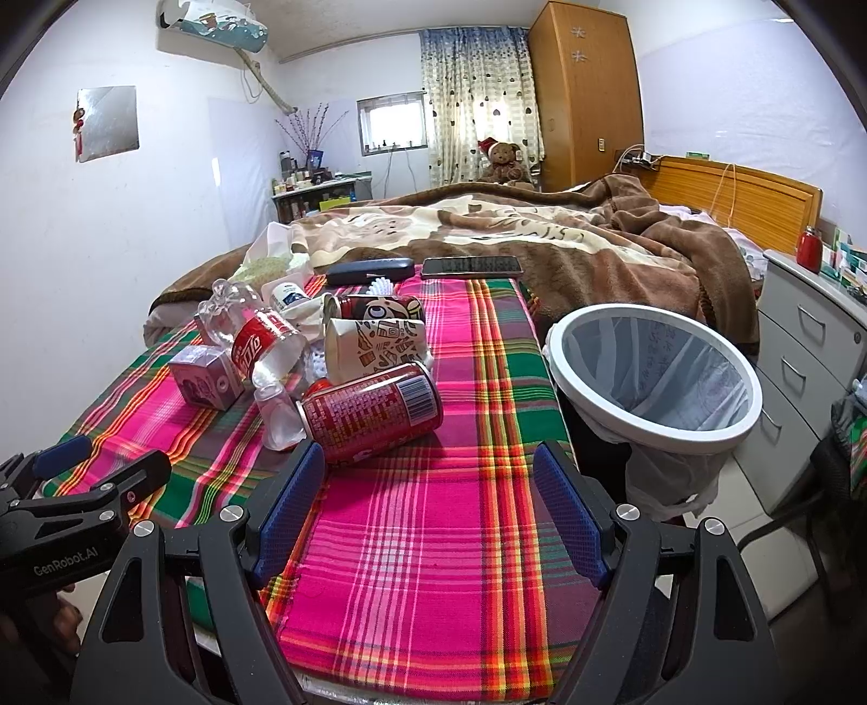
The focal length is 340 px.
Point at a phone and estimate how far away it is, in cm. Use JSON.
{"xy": [471, 266], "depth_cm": 50.4}
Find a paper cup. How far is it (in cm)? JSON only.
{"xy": [374, 344], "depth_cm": 26.3}
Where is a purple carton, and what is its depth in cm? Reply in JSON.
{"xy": [206, 373], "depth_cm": 25.2}
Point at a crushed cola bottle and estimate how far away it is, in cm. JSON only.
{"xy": [254, 337], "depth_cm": 23.3}
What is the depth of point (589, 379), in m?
0.388
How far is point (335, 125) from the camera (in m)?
2.235
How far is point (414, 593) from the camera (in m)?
0.135
